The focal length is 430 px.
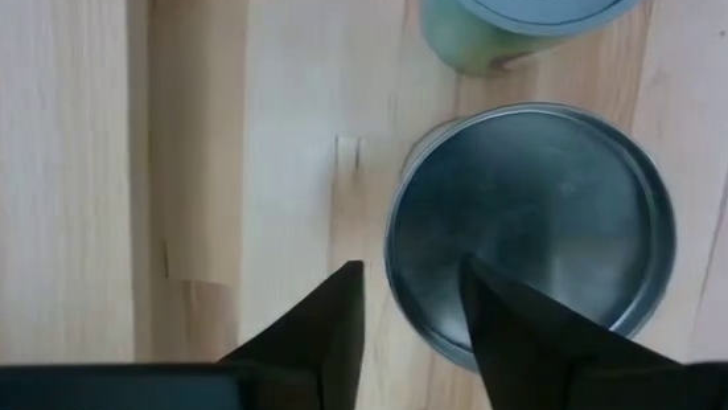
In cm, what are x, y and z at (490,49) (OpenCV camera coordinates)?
(4.0, -4.9, 13.4)

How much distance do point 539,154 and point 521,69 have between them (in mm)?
96

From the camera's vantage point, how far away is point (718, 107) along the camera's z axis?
6.94 inches

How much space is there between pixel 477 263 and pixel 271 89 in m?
0.133

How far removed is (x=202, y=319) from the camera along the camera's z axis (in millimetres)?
218

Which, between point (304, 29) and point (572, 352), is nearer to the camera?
point (572, 352)

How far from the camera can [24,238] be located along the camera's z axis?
0.169m

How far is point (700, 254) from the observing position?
0.187 meters

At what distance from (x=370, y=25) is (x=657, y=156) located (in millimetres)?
137

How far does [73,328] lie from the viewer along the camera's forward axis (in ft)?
0.569

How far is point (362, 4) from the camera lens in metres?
0.184

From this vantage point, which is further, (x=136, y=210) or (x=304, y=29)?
(x=304, y=29)

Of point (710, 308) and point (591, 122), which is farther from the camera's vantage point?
point (710, 308)

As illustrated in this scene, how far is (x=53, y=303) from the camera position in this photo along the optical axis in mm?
172

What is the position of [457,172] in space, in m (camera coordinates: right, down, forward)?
(0.023, -0.008, 0.106)

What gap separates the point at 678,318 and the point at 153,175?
25.6 centimetres

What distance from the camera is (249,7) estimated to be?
0.621 ft

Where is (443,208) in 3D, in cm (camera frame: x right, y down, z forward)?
(2.0, 0.1, 10.8)

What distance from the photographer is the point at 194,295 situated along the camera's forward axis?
21.6 cm

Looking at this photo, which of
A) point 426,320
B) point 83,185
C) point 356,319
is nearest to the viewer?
point 356,319

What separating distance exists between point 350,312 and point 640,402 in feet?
0.148

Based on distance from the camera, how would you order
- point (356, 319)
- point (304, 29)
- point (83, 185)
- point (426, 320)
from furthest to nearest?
point (304, 29)
point (83, 185)
point (426, 320)
point (356, 319)

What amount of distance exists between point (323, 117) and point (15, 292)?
0.144 m
